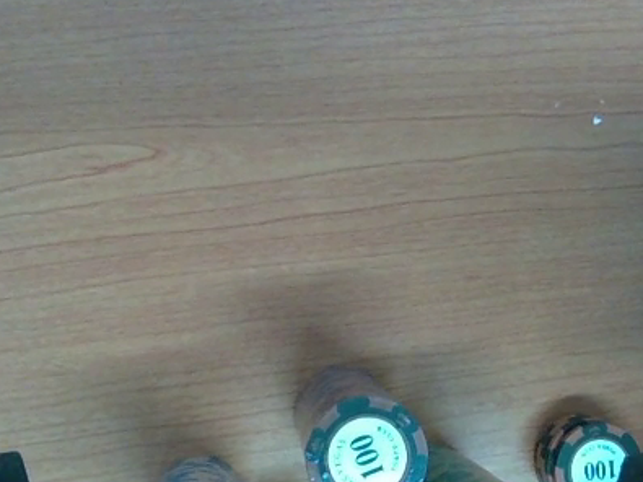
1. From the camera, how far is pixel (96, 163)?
Roughly 0.269 meters
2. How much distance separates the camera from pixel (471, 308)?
Roughly 0.280 meters
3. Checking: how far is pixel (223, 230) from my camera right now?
Roughly 0.272 meters
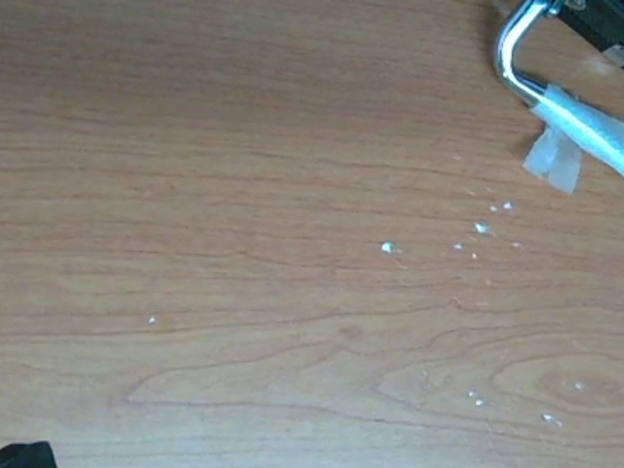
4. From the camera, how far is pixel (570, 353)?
Roughly 0.280 meters
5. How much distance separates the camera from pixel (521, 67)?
Roughly 0.276 meters
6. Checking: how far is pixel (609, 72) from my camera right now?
Roughly 0.284 meters
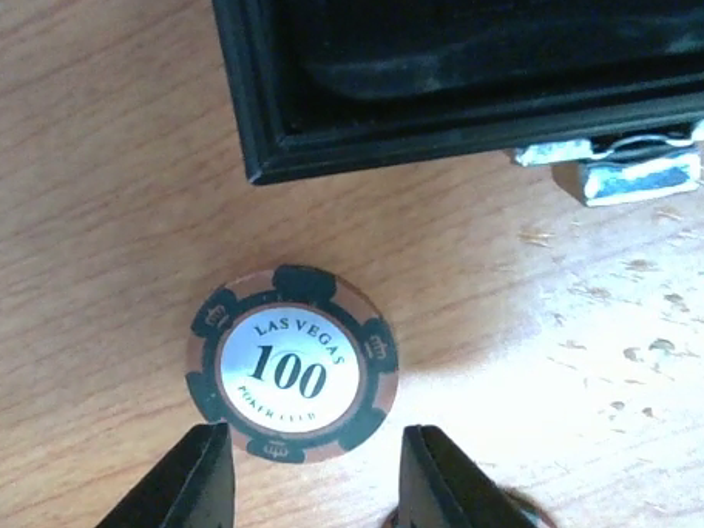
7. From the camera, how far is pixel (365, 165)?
Roughly 0.068 meters
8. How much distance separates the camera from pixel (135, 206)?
Roughly 0.105 meters
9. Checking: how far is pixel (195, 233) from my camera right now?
Roughly 0.106 meters
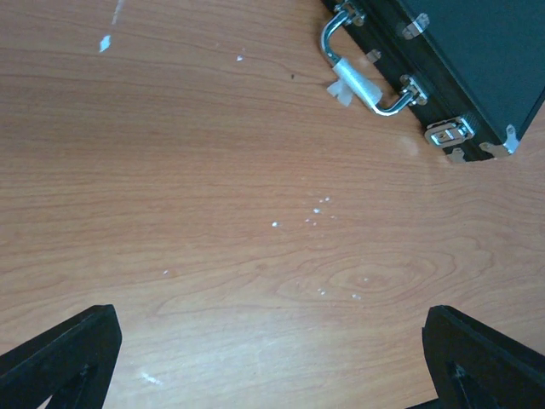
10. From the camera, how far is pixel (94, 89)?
Roughly 0.234 meters
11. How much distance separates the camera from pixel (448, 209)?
Roughly 0.355 meters
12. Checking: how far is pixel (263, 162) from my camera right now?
Roughly 0.279 meters
